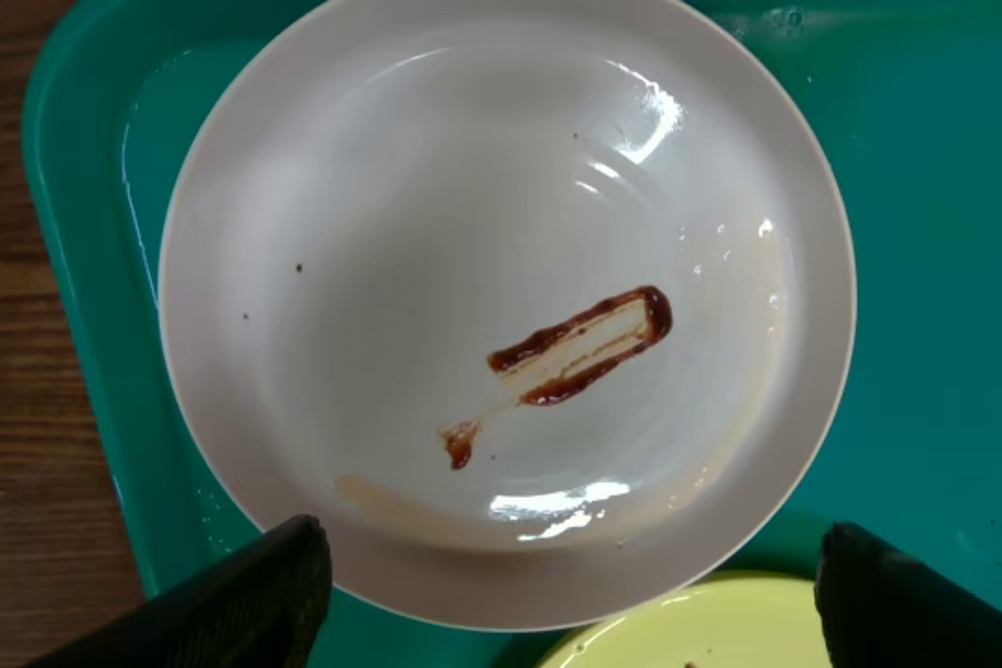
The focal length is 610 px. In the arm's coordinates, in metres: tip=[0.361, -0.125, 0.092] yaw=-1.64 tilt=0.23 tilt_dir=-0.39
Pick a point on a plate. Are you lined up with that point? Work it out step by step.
Plate: pixel (507, 288)
Going straight down, the gripper lands at: (552, 377)
Error right in the picture ≈ -0.013 m
Error up in the picture ≈ 0.027 m
Picture right, in the arm's axes = (cos(yaw), sin(yaw)) = (cos(-1.64), sin(-1.64)) = (-0.069, -0.998)
Picture up, in the arm's axes = (-sin(yaw), cos(yaw)) = (0.998, -0.069)
Move = error right · picture right + error up · picture up = -0.013 · (-0.069, -0.998) + 0.027 · (0.998, -0.069) = (0.028, 0.011) m
New position = tip + move = (0.361, -0.125) + (0.028, 0.011) = (0.389, -0.114) m
Length of the move = √(0.028² + 0.011²) = 0.030 m
Lined up (within 0.02 m)? 0.030 ≥ 0.02, so no
